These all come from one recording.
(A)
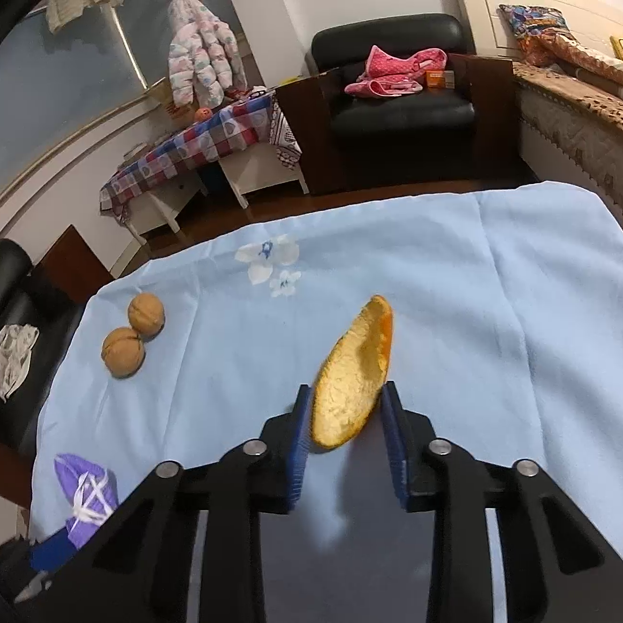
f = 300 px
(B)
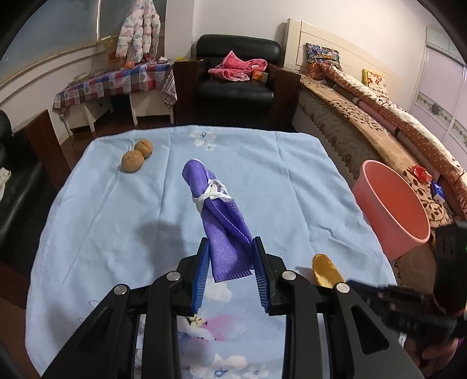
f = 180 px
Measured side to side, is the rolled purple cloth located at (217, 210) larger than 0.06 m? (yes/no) No
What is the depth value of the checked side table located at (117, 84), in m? 0.999 m
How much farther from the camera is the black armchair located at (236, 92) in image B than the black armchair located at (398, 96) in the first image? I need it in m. 0.191 m
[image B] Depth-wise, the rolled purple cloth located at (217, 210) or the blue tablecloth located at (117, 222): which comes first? The rolled purple cloth
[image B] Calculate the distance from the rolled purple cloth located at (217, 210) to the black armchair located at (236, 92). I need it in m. 1.273 m
